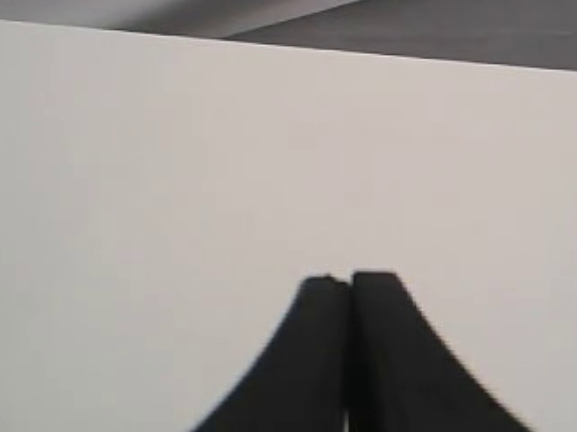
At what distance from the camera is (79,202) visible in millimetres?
512

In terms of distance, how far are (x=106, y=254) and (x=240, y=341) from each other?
0.333 feet

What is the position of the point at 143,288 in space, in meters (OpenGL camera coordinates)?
(-0.071, -0.035, -0.445)

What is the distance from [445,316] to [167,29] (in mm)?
929

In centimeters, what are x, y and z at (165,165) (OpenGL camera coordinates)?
(-7.6, 3.2, -54.8)

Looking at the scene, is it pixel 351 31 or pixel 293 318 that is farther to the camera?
pixel 351 31

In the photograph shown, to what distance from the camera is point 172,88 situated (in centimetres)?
64.2

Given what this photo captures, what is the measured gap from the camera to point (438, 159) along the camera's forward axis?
1.793 ft

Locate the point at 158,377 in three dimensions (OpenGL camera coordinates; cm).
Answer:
(-5.6, -6.9, -39.2)

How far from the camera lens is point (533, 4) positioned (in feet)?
3.58

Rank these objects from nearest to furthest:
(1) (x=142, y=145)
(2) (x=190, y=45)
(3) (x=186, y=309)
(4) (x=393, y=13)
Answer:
(3) (x=186, y=309), (1) (x=142, y=145), (2) (x=190, y=45), (4) (x=393, y=13)

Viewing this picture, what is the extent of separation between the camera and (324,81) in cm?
64.7

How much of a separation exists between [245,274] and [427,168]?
0.490 ft

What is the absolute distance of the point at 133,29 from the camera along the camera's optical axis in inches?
49.53

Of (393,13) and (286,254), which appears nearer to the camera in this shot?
(286,254)

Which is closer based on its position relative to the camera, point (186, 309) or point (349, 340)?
point (349, 340)

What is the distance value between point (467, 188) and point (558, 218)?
0.06 meters

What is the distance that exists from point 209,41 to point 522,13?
549mm

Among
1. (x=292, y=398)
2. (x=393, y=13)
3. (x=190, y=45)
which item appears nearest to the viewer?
(x=292, y=398)

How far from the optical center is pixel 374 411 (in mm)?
87

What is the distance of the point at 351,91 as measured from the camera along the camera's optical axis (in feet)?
2.07

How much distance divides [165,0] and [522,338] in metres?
0.94

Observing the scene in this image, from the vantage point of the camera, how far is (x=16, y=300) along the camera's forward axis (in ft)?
1.44
